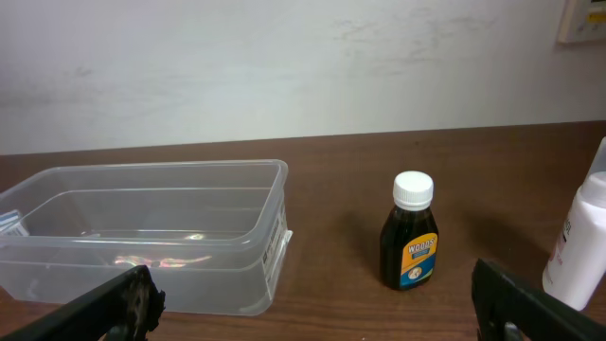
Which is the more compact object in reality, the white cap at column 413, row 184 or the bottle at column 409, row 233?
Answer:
white cap
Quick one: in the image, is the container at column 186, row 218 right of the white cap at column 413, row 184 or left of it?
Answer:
left
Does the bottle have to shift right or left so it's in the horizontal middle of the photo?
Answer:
left
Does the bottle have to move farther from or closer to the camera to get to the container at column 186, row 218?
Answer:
farther
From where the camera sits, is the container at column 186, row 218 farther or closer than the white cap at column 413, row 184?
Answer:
farther
